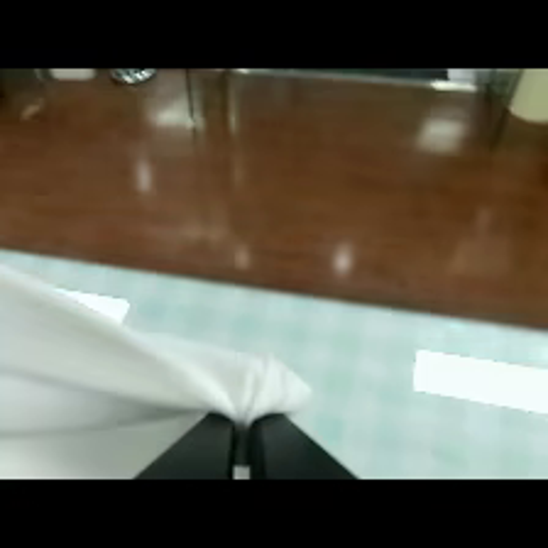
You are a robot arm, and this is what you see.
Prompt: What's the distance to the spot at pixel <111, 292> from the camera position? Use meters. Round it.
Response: 0.93 metres.

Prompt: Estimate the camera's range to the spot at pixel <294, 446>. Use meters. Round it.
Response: 0.15 metres.

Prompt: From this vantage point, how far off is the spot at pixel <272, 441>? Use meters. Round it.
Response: 0.16 metres.

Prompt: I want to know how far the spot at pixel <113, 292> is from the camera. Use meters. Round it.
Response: 0.93 metres.

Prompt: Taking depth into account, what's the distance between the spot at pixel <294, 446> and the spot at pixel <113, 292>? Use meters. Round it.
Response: 0.81 metres.

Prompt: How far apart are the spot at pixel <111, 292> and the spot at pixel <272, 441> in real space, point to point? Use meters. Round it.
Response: 0.80 metres.

